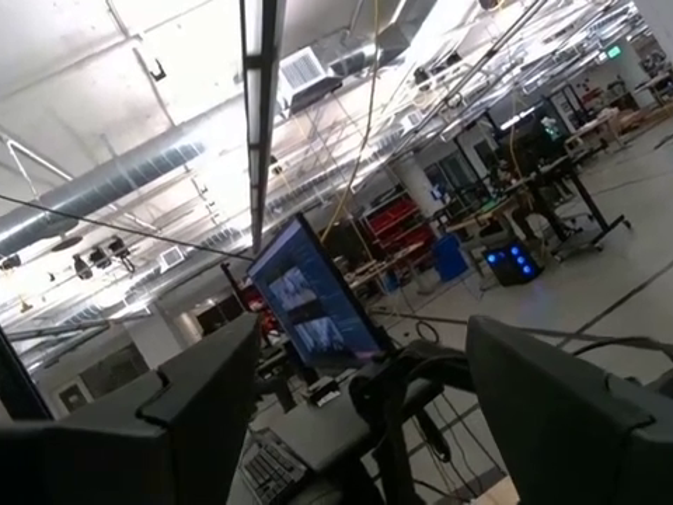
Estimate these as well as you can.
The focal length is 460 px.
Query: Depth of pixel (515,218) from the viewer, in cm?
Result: 565.9 cm.
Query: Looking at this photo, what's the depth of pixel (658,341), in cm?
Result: 274.7 cm.
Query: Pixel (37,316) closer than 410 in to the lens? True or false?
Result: True.
